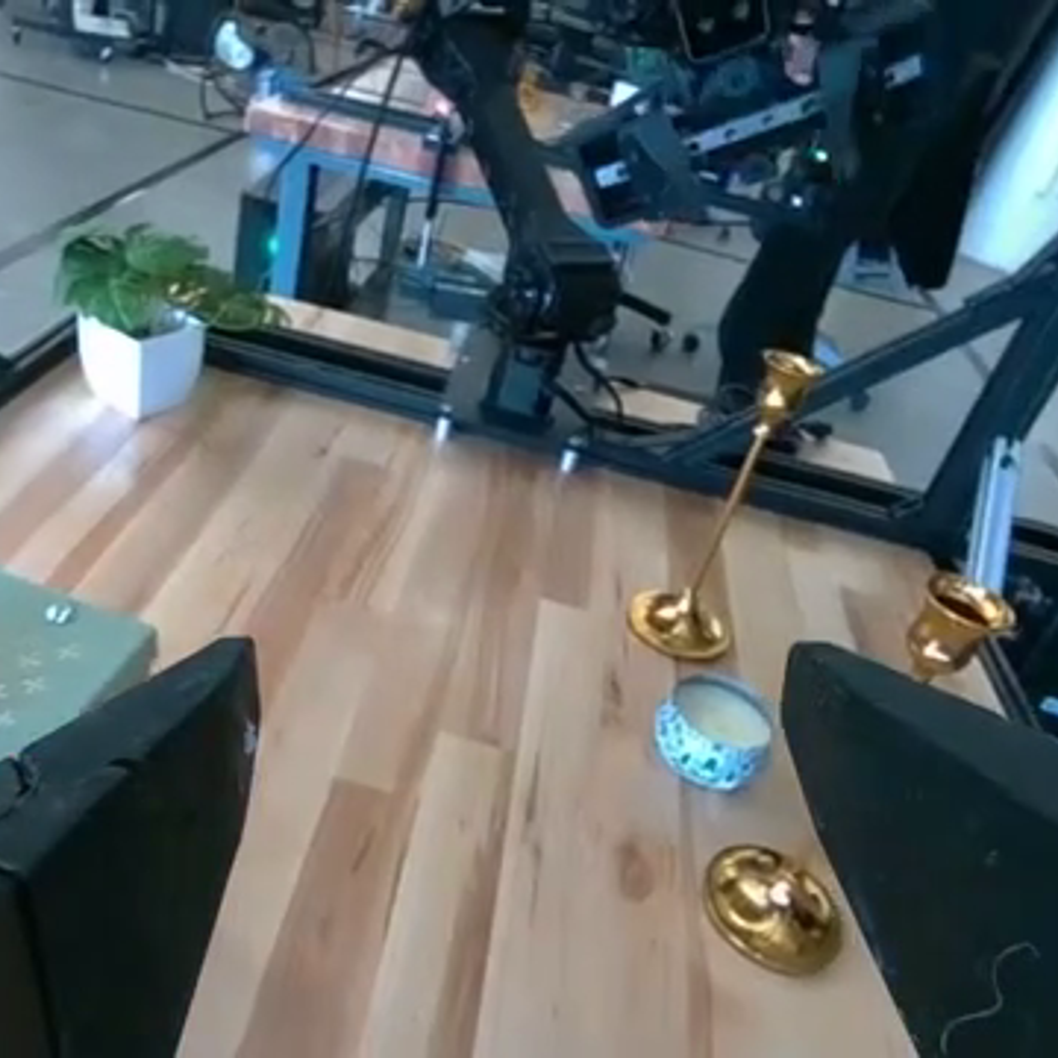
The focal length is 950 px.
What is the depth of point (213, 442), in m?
0.718
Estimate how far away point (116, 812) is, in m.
0.070
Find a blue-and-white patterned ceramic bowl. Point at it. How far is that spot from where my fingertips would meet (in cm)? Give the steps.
Where the fingertips would meet: pixel (526, 704), depth ≈ 11.0 cm
Blue-and-white patterned ceramic bowl: pixel (709, 718), depth ≈ 51.8 cm
Ahead = object depth - fingertip depth = 51.8 - 11.0 = 40.8 cm
Right of the fingertips ≈ 13.8 cm
Down from the fingertips ≈ 7.9 cm
Distance = sqrt(ahead^2 + right^2 + down^2) = sqrt(40.8^2 + 13.8^2 + 7.9^2) = 43.8 cm
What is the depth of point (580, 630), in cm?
61.5
